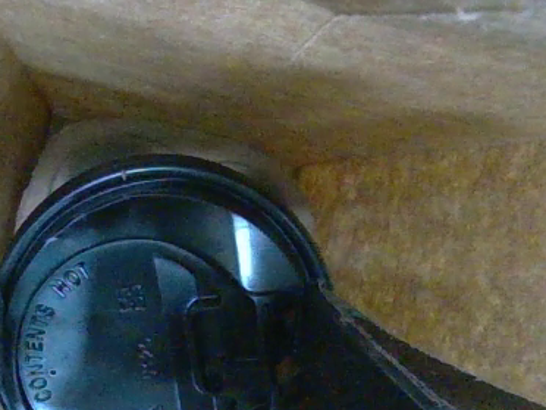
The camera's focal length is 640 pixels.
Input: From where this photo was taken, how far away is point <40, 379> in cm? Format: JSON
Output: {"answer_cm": 13.1}
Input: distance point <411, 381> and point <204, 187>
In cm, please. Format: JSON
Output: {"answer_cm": 6.3}
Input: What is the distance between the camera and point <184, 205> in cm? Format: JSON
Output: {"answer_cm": 13.4}
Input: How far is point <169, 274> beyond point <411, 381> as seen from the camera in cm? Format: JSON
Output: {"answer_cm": 4.2}
